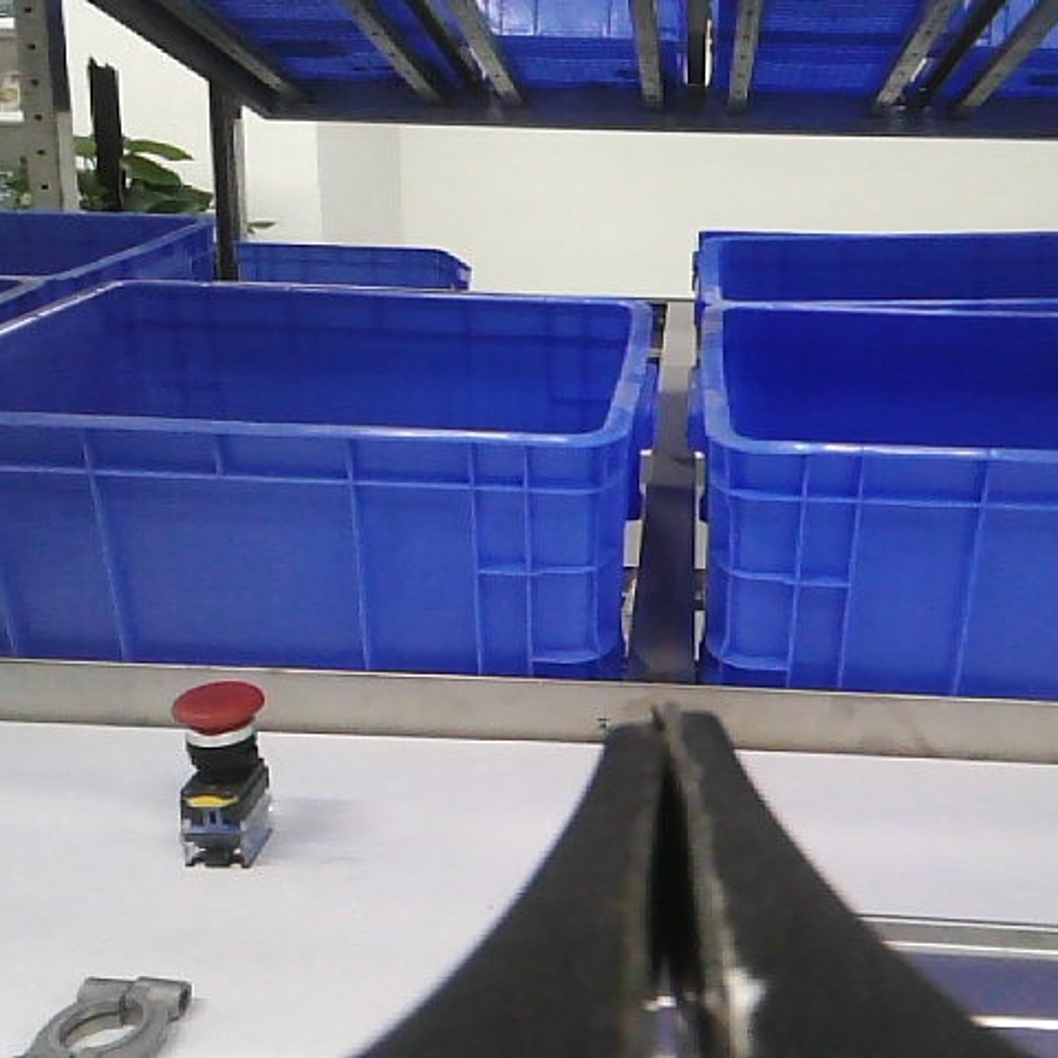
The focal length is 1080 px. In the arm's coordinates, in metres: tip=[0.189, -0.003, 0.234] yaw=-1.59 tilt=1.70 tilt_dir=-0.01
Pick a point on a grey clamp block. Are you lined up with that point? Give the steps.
Grey clamp block: at (146, 1003)
Spot straight below the gripper: below the image
Error right in the image ≈ -0.184 m
Error up in the image ≈ 0.229 m
Image right, in the arm's axes = (cos(yaw), sin(yaw)) = (cos(-1.59), sin(-1.59)) = (-0.019, -1.000)
Image up, in the arm's axes = (-sin(yaw), cos(yaw)) = (1.000, -0.019)
Move = error right · image right + error up · image up = -0.184 · (-0.019, -1.000) + 0.229 · (1.000, -0.019) = (0.232, 0.180) m
Target = tip + move = (0.189, -0.003) + (0.232, 0.180) = (0.421, 0.177) m
Length of the move = √(0.232² + 0.180²) = 0.294 m
Lined up (within 0.02 m)? 0.294 ≥ 0.02, so no
